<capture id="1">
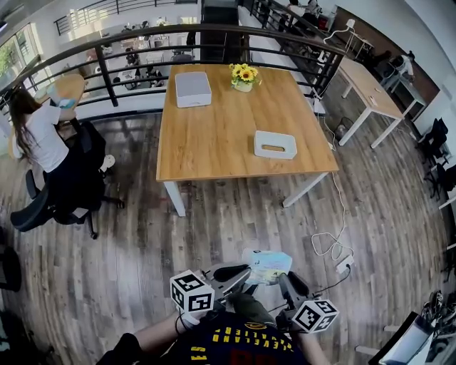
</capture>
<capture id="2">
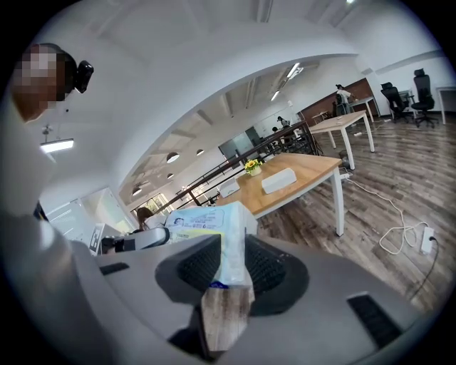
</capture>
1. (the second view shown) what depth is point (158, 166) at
558.6 cm
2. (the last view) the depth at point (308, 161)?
72.7 cm
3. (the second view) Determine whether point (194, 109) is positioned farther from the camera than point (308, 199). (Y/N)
Y
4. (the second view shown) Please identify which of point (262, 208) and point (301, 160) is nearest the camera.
point (262, 208)
